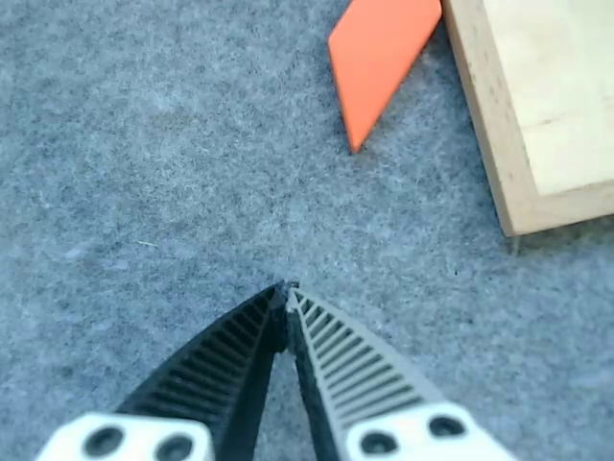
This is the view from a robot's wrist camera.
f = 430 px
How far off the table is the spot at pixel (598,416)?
roughly 0.0 cm
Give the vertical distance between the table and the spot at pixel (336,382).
roughly 4.4 cm
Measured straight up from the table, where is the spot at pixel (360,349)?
roughly 3.5 cm
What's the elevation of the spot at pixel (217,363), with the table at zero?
roughly 3.8 cm
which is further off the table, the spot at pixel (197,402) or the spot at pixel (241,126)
the spot at pixel (197,402)
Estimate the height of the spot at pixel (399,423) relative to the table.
roughly 5.5 cm
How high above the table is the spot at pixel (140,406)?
roughly 5.2 cm
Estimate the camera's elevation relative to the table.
roughly 13.3 cm
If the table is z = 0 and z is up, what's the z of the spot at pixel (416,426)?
roughly 5.5 cm
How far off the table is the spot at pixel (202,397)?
roughly 4.7 cm
